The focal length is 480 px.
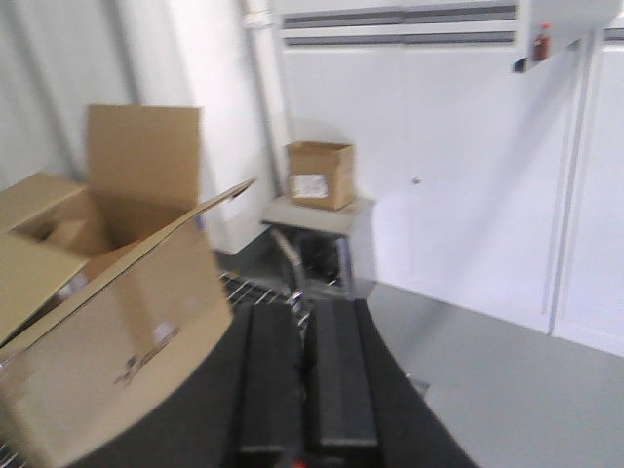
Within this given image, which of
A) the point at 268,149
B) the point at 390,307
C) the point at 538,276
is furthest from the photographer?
the point at 268,149

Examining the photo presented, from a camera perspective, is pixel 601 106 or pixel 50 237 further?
pixel 50 237

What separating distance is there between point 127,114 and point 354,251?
783 mm

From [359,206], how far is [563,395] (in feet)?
2.487

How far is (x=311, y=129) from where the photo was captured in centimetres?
159.2

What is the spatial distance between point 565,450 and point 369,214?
81.4cm

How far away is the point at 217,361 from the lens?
0.088m

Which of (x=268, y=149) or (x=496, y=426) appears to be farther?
(x=268, y=149)

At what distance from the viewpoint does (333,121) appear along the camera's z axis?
1.521 m

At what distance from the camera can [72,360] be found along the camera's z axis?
0.839m

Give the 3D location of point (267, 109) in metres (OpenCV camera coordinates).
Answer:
(-0.124, -0.357, 1.661)

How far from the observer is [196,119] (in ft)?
3.423

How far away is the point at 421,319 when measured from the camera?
5.130 ft

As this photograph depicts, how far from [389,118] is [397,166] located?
151 millimetres

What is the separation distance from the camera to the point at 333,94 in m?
1.473

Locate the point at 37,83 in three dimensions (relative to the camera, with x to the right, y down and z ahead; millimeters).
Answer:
(-692, -336, 1255)

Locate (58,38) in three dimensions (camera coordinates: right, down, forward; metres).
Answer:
(-0.628, -0.445, 1.235)

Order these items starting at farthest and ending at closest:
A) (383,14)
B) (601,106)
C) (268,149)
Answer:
(268,149)
(383,14)
(601,106)

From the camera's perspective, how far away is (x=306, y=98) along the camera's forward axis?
154.3 cm

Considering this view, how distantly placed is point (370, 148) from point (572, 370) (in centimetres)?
84.0

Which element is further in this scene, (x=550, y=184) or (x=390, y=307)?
(x=390, y=307)

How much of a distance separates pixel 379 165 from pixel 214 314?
691mm

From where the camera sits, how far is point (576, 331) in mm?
1383
